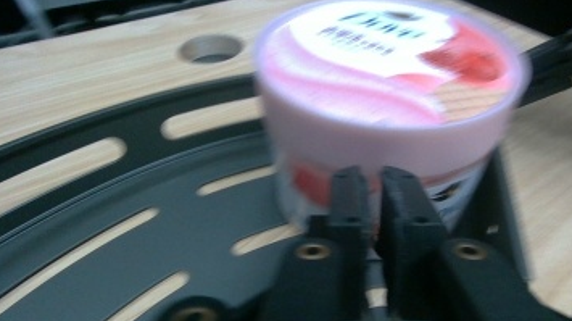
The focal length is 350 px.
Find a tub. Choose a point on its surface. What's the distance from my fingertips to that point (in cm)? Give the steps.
Where the fingertips would meet: pixel (368, 209), depth: about 11.4 cm
Tub: pixel (384, 81), depth: about 11.2 cm
Ahead = object depth - fingertip depth = 11.2 - 11.4 = -0.2 cm
Right of the fingertips: about 0.5 cm
Down from the fingertips: about -4.1 cm
Total distance = sqrt(ahead^2 + right^2 + down^2) = sqrt((-0.2)^2 + 0.5^2 + (-4.1)^2) = 4.1 cm
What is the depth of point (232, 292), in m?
0.14
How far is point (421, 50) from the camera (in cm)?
12.7
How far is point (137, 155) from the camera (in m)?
0.17
